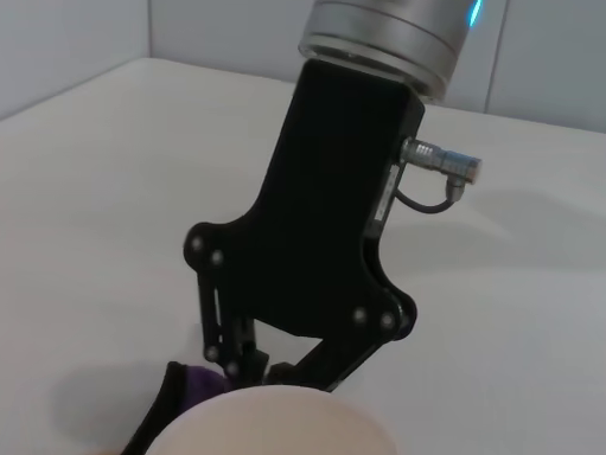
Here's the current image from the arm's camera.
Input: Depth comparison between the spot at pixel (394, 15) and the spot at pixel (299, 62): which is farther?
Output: The spot at pixel (299, 62)
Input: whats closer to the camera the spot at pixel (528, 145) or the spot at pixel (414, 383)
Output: The spot at pixel (414, 383)
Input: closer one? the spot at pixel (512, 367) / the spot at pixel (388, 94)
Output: The spot at pixel (388, 94)
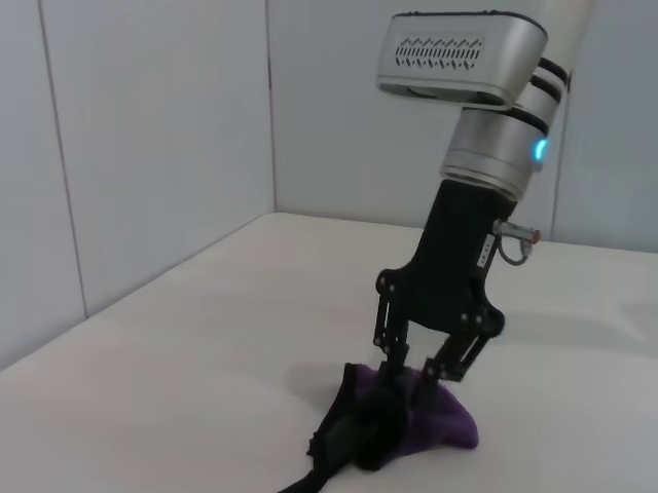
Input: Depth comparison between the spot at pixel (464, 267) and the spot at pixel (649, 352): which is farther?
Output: The spot at pixel (649, 352)
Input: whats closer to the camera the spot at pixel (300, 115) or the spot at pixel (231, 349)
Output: The spot at pixel (231, 349)
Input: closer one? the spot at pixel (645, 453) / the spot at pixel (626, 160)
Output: The spot at pixel (645, 453)
